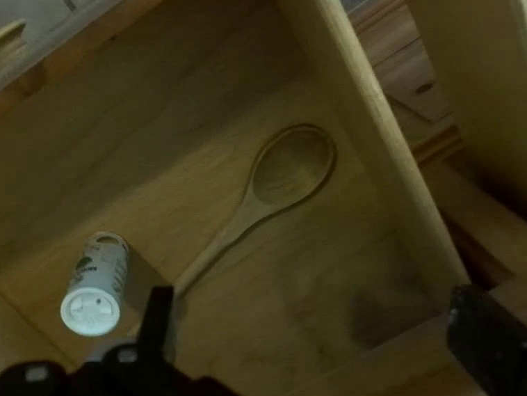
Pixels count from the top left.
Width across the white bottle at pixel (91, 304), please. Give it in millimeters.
37 mm

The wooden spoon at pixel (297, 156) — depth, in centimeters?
41.6 cm

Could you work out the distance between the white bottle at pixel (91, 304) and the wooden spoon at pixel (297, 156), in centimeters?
19.9 cm

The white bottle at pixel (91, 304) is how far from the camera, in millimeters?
365 mm

